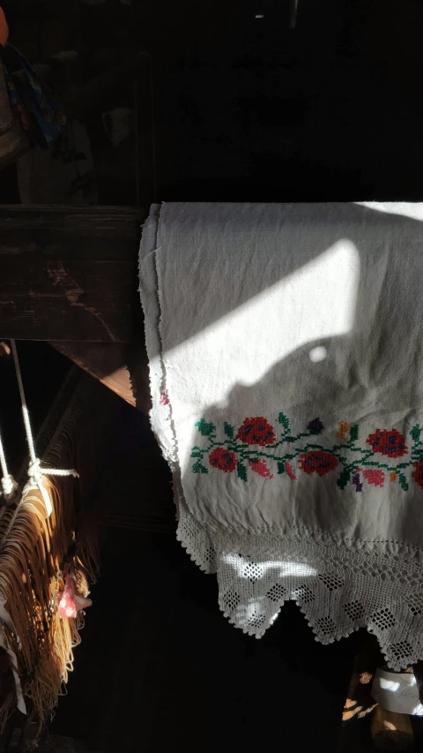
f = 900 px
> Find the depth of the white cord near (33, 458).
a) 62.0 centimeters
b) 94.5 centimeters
b
